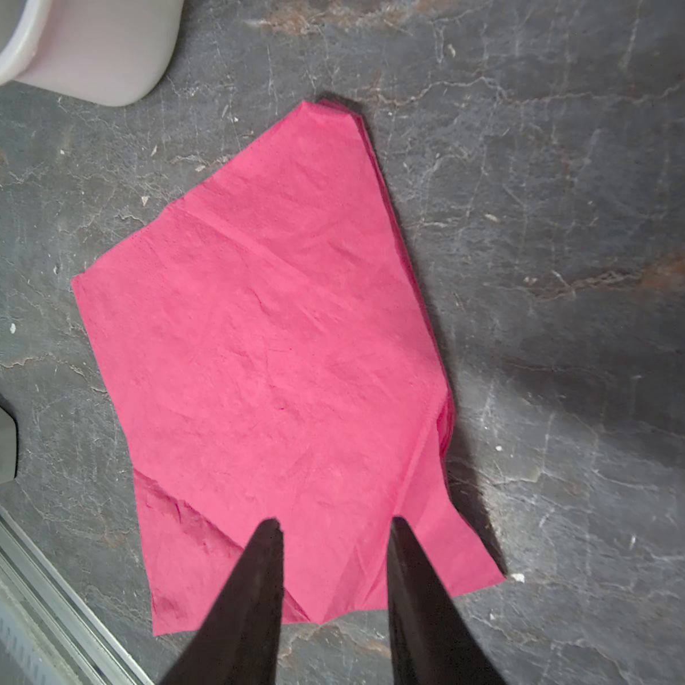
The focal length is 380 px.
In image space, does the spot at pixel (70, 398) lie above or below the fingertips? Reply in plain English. In the photo, the spot at pixel (70, 398) is above the fingertips.
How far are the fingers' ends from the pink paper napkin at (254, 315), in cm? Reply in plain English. Distance from the claw tips to the pink paper napkin at (254, 315) is estimated at 11 centimetres.
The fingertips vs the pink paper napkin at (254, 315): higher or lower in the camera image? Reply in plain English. The fingertips are lower in the camera image.
